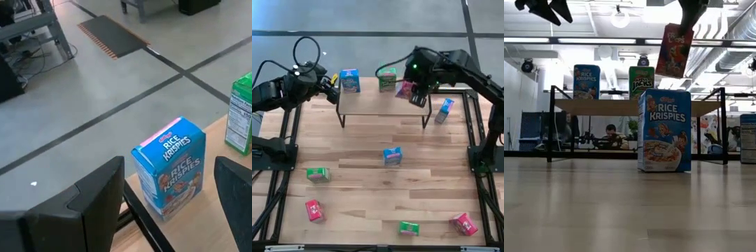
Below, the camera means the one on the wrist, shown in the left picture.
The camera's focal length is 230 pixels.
Input: How far is the blue box at (170, 168) from where the picture was taken? Round it.
Output: Estimated at 23 centimetres.
Input: Robot, how far up or down in your own frame do you need to shift to line up with the blue box at (170, 168)? Round it.
Output: 6 centimetres down in the tool frame.
